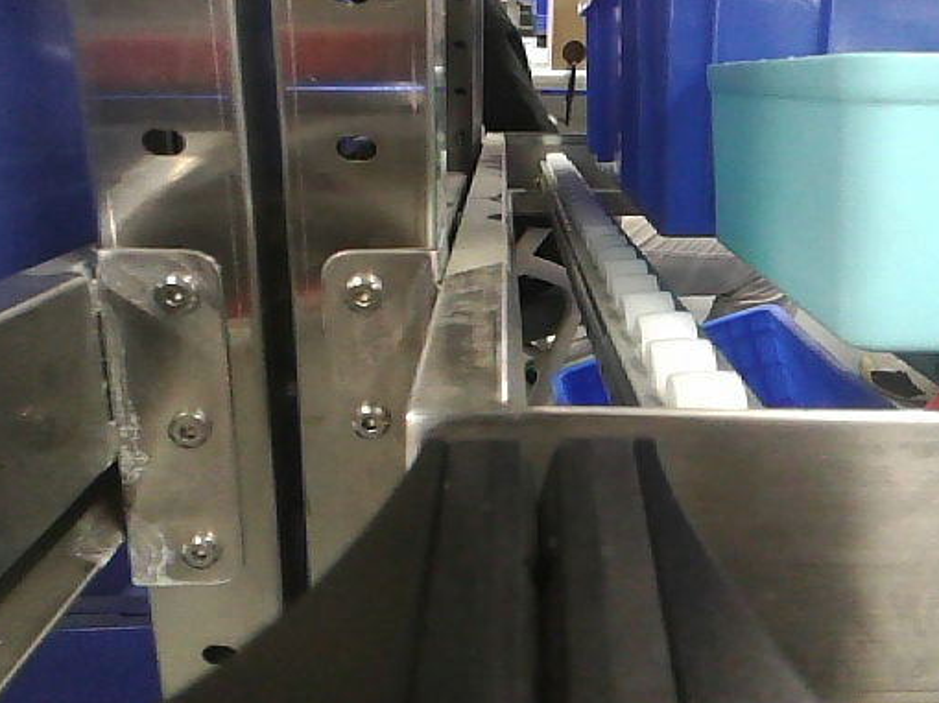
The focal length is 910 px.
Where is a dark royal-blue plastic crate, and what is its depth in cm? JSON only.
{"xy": [696, 2], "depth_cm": 49.5}
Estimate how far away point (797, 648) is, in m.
0.211
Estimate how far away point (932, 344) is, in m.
0.319
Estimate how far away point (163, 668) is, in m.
0.351
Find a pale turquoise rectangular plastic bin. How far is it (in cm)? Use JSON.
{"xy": [938, 200], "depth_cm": 31.4}
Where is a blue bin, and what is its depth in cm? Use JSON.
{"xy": [23, 209], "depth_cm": 35.7}
